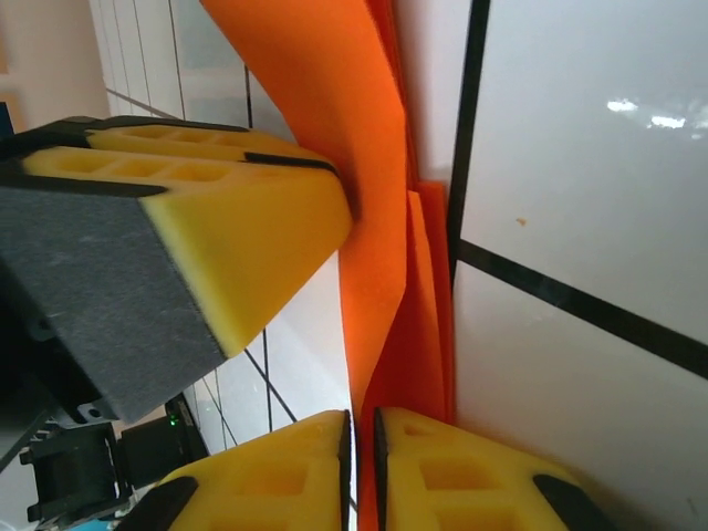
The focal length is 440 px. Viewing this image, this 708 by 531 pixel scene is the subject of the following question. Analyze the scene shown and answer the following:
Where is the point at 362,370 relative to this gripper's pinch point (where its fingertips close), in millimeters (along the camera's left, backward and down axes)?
(0, -4, -12)

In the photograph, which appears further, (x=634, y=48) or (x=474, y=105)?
(x=474, y=105)

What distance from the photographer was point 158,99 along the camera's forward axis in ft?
0.902

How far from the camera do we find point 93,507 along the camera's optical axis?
15.51 inches

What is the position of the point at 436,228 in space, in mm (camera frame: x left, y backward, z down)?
(-15, -79, -8)

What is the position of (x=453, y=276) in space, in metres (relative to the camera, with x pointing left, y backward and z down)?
(-0.018, -0.081, 0.001)

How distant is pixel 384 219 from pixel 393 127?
0.058 feet

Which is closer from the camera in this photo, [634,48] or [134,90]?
[634,48]

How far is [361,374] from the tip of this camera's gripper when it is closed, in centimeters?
1.2

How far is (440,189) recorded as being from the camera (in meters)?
0.077

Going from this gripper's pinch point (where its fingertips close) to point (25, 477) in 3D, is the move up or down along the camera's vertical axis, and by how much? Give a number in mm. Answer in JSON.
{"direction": "down", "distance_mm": 142}

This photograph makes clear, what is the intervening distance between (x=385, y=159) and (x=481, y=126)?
0.021 meters

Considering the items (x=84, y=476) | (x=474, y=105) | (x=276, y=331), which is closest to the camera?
(x=474, y=105)

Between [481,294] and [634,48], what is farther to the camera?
[481,294]

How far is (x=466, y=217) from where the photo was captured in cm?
7.5

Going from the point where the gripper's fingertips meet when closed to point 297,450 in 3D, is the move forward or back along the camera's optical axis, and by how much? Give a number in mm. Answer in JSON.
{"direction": "back", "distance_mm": 21}

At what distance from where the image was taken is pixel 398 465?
0.067 meters

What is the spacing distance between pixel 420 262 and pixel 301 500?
0.144 feet

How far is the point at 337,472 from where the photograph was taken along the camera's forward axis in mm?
69

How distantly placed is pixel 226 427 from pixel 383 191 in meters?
0.278

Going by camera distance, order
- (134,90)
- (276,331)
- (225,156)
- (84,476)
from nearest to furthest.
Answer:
(225,156) → (276,331) → (134,90) → (84,476)

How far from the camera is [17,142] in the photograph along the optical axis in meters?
0.102

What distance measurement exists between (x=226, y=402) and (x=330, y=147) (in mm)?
239

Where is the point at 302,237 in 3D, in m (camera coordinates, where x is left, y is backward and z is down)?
(0.010, -0.090, -0.007)

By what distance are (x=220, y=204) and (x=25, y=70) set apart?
624 millimetres

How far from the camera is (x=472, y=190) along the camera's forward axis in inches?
2.86

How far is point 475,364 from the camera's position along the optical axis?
0.265 feet
